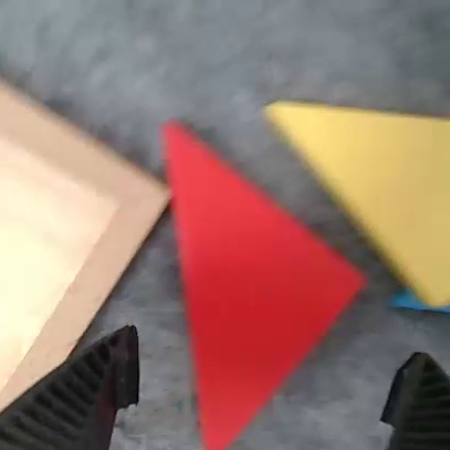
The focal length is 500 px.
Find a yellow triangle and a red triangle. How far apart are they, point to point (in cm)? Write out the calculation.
Yellow triangle: at (430, 185), depth: about 13.0 cm
Red triangle: at (267, 286), depth: about 13.7 cm
Offset in the image plane: about 4.9 cm
Depth offset = 13.7 - 13.0 = 0.7 cm
Straight-line distance = sqrt(offset in the image plane^2 + depth offset^2) = sqrt(4.9^2 + 0.7^2) = 4.9 cm
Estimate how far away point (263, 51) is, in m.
0.139
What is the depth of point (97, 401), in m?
0.099
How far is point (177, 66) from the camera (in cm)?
13.9
